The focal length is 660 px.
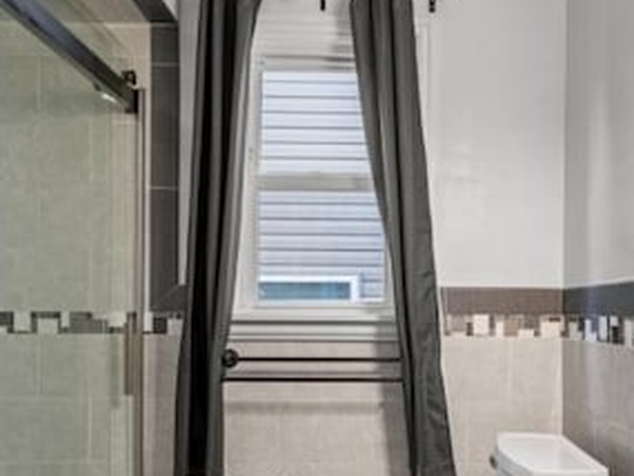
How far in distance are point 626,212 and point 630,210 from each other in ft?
0.09

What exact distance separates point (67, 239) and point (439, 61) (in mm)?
1306

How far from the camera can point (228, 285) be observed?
2075 mm

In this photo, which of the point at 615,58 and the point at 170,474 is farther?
the point at 170,474

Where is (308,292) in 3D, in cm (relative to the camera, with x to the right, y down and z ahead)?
(-2, 19, 225)

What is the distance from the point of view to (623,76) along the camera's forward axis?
1.71 meters

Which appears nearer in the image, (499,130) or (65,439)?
(65,439)

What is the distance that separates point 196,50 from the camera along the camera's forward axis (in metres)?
2.20

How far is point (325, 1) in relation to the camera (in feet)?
7.58

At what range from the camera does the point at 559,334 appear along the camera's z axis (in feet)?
6.99

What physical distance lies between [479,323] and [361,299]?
0.41 meters

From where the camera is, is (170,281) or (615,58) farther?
(170,281)

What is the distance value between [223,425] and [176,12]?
4.48ft

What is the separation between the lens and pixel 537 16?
89.3 inches

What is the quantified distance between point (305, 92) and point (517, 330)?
1.09m

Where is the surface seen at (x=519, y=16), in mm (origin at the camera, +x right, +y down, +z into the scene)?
(699, -744, 2273)

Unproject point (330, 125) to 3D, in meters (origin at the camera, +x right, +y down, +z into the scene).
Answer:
(0.06, -0.37, 2.31)

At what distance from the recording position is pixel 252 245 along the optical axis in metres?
2.29

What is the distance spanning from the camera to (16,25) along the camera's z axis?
1751 millimetres

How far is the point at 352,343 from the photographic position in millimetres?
2164

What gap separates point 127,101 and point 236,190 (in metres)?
0.47
